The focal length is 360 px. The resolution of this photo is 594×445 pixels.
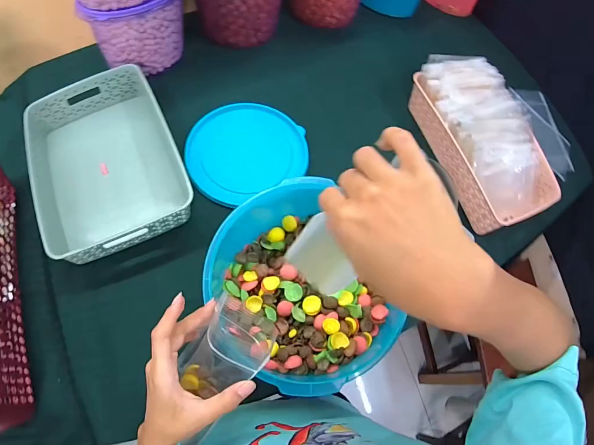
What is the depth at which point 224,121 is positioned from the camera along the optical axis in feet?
1.90

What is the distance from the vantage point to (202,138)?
573mm

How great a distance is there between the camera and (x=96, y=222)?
504mm

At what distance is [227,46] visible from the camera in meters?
0.64

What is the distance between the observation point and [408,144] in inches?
7.82

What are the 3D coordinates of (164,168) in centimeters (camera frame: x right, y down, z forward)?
(-21.6, -8.8, 55.7)

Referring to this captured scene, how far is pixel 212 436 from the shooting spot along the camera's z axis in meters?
0.32

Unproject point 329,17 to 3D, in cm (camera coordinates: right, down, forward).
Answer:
(8.8, -41.4, 65.6)

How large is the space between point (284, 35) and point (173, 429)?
69.0 cm

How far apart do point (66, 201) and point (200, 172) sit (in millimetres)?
234

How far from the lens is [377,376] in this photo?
4.105ft

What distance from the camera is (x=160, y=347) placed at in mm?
259

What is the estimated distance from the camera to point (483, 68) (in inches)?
23.85

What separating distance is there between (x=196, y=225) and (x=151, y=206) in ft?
0.25

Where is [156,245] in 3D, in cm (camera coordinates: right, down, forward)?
(-21.4, 3.7, 52.3)
